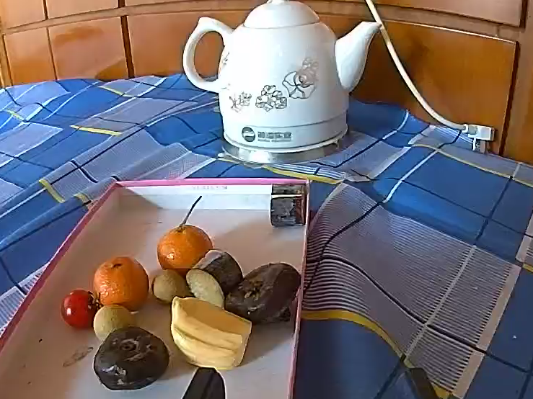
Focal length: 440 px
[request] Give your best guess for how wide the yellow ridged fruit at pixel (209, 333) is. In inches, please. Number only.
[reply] 1.8
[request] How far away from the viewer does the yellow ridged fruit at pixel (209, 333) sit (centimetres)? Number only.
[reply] 23.9
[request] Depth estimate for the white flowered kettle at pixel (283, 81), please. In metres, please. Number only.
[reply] 0.420
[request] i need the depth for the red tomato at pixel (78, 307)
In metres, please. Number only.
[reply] 0.264
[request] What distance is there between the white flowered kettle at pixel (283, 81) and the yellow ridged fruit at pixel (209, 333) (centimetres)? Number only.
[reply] 28.7
